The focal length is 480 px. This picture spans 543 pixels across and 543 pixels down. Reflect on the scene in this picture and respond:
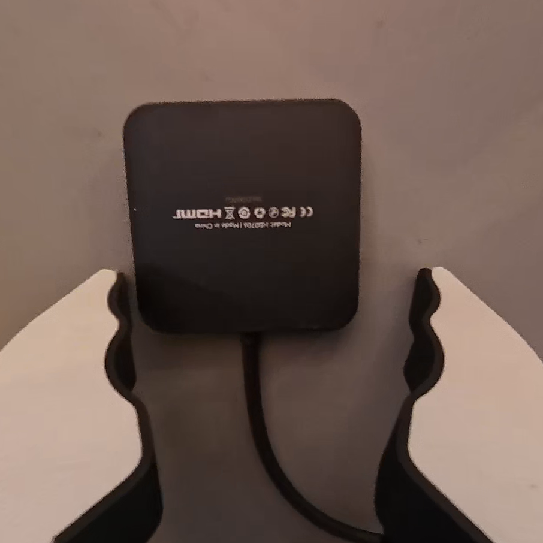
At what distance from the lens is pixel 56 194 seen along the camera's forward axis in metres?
0.142

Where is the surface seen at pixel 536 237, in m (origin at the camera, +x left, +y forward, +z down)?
(-0.077, 0.140, -0.009)

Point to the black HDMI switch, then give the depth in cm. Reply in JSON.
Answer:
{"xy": [243, 214], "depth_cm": 13.0}

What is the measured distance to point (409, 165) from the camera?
138mm

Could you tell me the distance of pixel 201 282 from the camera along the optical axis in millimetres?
134

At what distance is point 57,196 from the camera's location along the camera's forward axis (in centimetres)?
14.2

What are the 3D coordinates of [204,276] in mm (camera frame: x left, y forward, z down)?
(18, 133, 2)

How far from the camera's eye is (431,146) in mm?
137

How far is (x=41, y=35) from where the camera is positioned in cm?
13.5

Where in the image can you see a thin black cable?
(264, 448)

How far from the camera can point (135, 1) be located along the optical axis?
13.3 centimetres

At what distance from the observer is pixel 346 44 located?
0.438 feet
